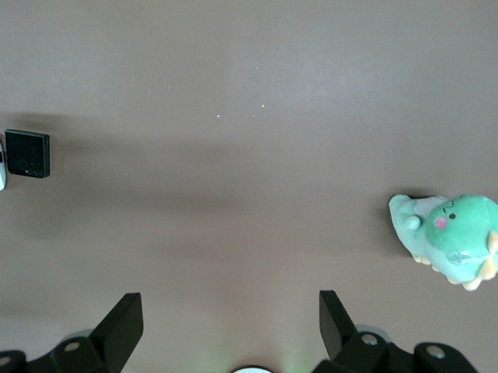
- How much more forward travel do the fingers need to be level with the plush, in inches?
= 9.4
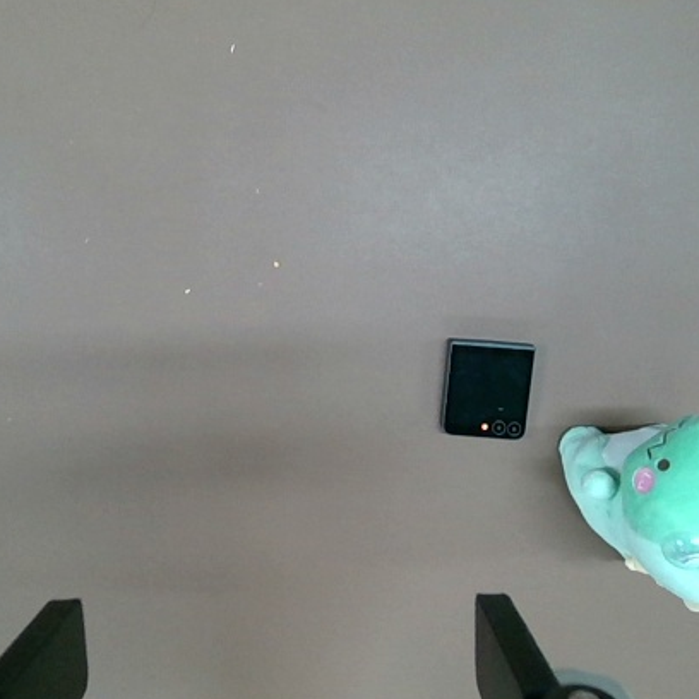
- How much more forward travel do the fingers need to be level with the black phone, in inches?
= 16.0
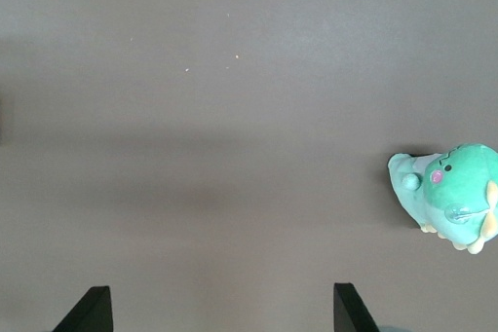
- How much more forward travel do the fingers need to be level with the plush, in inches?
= 10.7
